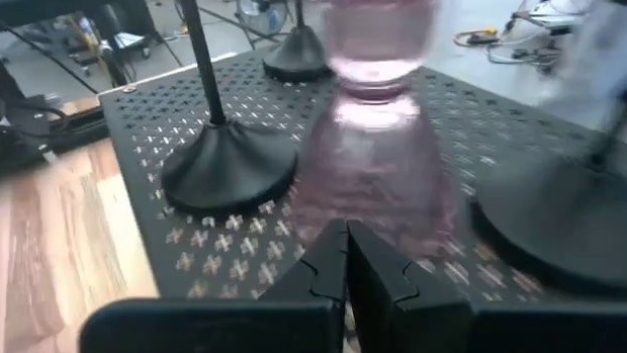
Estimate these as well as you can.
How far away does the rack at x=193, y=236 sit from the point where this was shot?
It's about 13.8 centimeters away.
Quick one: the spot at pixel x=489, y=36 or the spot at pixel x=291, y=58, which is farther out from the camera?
I think the spot at pixel x=489, y=36.
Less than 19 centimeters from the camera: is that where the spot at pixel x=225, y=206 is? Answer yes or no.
yes
